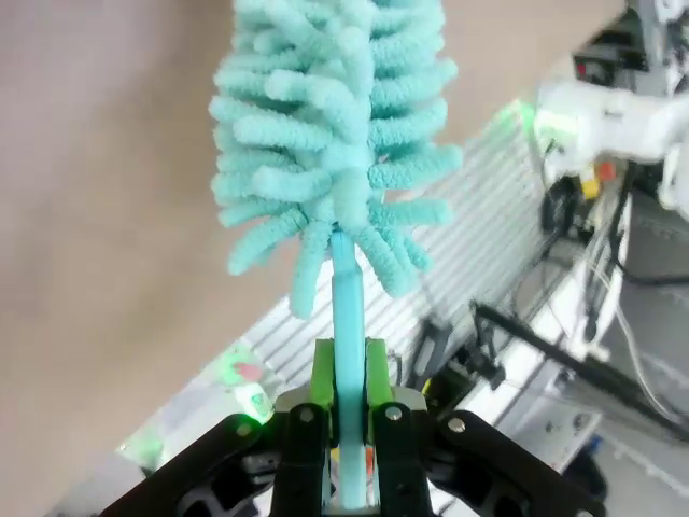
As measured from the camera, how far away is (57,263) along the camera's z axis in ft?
0.670

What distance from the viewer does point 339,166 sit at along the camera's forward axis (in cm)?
10.3

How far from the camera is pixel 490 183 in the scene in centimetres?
65.1

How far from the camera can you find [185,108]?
219 mm

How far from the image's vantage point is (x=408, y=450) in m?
0.089

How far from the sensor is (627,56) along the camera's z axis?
1.192 metres

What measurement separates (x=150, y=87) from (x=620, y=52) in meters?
1.838

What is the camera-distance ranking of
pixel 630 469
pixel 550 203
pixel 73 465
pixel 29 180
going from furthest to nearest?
pixel 630 469, pixel 550 203, pixel 73 465, pixel 29 180

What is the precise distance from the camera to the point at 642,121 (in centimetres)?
48.4

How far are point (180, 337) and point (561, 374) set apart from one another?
1115 mm

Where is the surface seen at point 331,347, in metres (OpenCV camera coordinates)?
(-0.005, 0.030, 0.139)

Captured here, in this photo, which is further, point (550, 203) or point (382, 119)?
point (550, 203)

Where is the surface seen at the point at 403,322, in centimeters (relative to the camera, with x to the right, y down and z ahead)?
(9.7, 9.8, 65.4)

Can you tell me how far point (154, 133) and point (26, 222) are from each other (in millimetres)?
101

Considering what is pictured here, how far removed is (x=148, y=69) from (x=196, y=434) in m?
0.392

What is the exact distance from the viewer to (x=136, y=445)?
0.442 m

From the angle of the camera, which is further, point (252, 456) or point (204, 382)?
point (204, 382)

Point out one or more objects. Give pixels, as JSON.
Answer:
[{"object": "teal fluffy duster", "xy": [328, 130]}]
